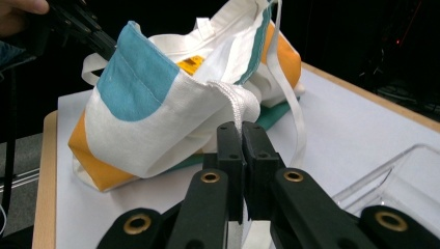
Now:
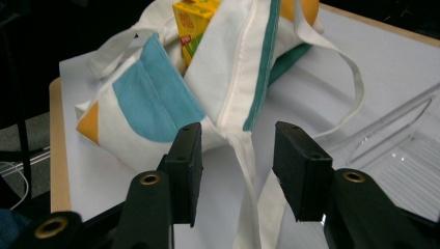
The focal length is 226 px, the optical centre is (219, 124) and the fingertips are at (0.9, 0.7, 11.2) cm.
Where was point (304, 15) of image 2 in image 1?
[285, 76]
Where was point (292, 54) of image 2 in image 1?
[276, 112]
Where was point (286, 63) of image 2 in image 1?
[270, 119]
